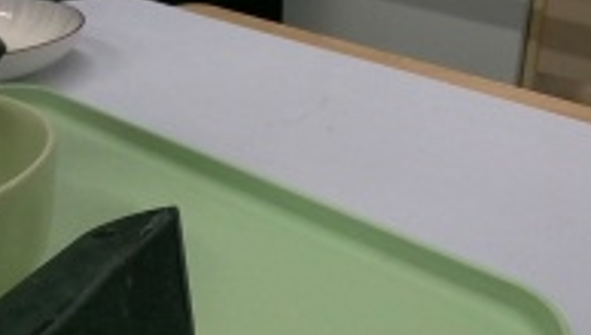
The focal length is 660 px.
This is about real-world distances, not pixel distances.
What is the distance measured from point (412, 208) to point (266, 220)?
0.073 m

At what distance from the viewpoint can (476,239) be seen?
0.301 meters

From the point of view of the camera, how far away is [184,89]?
0.484 m

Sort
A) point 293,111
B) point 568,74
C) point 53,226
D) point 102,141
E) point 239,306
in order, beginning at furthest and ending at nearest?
point 568,74
point 293,111
point 102,141
point 53,226
point 239,306

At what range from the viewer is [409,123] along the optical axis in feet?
1.420

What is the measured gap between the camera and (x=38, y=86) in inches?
17.48

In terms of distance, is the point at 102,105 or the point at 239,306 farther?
the point at 102,105

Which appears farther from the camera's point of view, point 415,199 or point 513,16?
point 513,16

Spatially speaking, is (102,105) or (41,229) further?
(102,105)

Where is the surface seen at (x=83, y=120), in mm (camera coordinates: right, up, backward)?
(-117, 27, -413)

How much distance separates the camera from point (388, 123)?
0.433 m

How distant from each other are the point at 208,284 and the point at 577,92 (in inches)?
57.40

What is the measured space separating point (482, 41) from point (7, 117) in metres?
1.391

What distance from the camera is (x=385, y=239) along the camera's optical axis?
28.4 centimetres

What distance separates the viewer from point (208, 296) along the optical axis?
0.265m

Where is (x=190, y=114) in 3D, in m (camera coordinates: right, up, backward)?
(-0.063, 0.033, -0.445)

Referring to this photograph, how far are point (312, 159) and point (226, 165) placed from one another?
0.057 m

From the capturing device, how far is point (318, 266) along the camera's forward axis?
0.280 metres

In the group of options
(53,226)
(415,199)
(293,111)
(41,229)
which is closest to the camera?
(41,229)

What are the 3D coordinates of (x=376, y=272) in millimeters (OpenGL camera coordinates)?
(34, -44, -274)

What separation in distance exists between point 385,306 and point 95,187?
0.165 m

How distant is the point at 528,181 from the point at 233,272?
176 millimetres

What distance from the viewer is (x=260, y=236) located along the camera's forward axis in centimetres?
30.3
